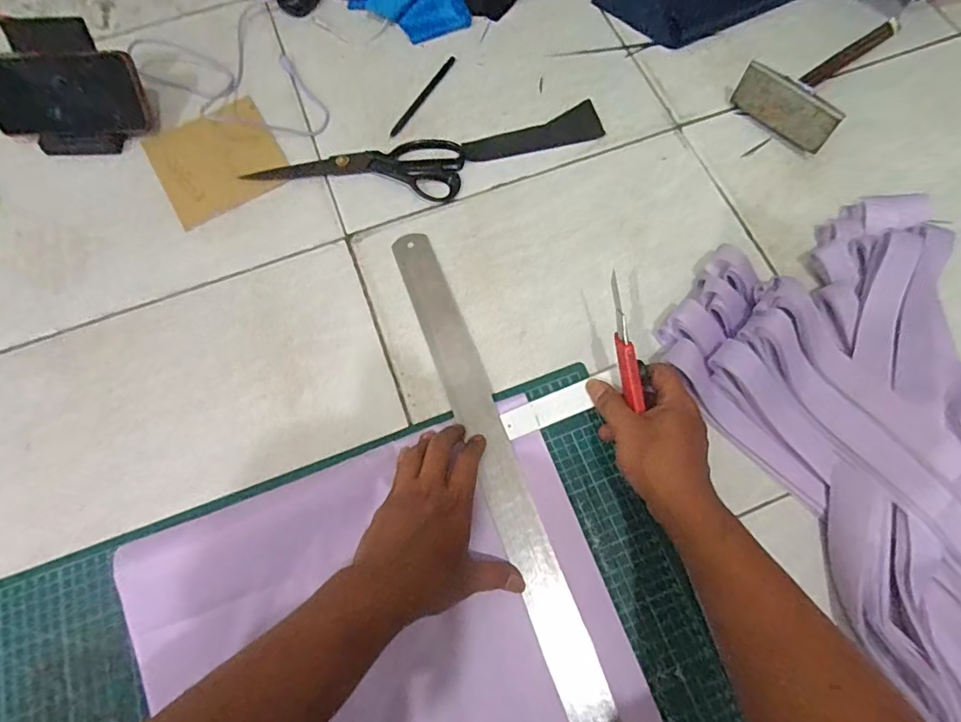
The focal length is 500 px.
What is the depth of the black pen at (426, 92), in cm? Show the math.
Edge pixels: (455, 56), (389, 138)
Real size parallel to the image plane ≈ 12.4 cm
Size in the image = √((455 − 389)² + (138 − 56)²) = 105 px
Depth = focal length × real size ÷ size in the image = 500 × 12.4 ÷ 105 = 59.0 cm
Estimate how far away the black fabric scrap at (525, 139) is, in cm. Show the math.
Edge pixels: (465, 160), (597, 113)
Real size parallel to the image plane ≈ 16.0 cm
Size in the image = √((597 − 465)² + (160 − 113)²) = 140 px
Depth = focal length × real size ÷ size in the image = 500 × 16.0 ÷ 140 = 57.1 cm
